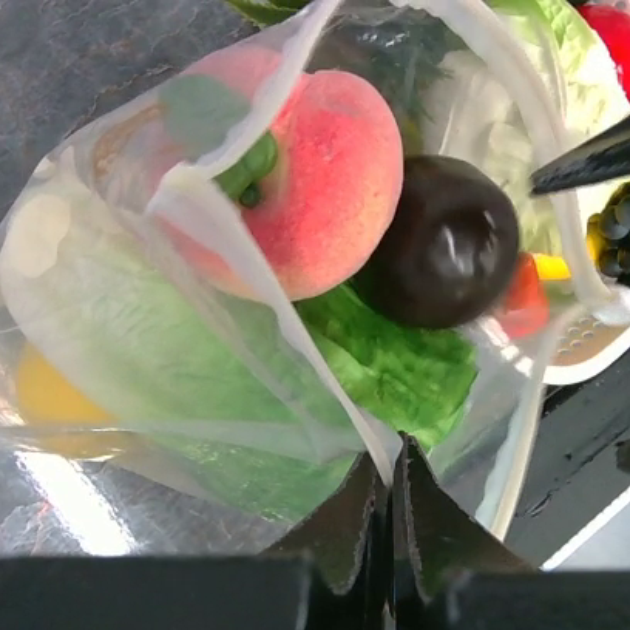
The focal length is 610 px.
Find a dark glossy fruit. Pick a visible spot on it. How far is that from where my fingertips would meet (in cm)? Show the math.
Where the fingertips would meet: pixel (391, 449), depth ≈ 14.9 cm
Dark glossy fruit: pixel (445, 258), depth ≈ 20.7 cm
Ahead = object depth − fingertip depth = 20.7 − 14.9 = 5.8 cm
Right of the fingertips ≈ 1.8 cm
Down from the fingertips ≈ -5.8 cm
Distance = √(ahead² + right² + down²) = √(5.8² + 1.8² + (-5.8)²) = 8.4 cm
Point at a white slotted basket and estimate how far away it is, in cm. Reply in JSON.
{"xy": [593, 346], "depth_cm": 38.7}
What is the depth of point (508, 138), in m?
0.256
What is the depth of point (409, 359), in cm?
22.0
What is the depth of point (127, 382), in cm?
19.2
